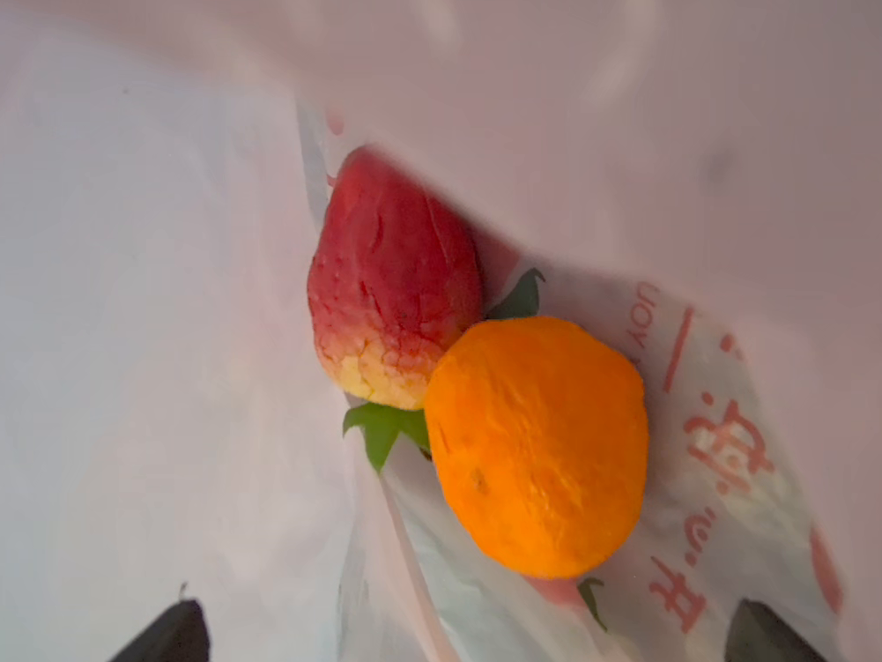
If objects in the photo were listed from top to bottom, which of the red-yellow strawberry near (394, 278) or the orange near (536, 448) would come later? -> the orange
Cropping away the upper part of the picture bit by bit, which of the red-yellow strawberry near (394, 278) or the orange near (536, 448) is the last to remain? -> the orange
If the orange near (536, 448) were shoved straight away from the red-yellow strawberry near (394, 278), which way would it slide in the camera's view, left or right? -> right
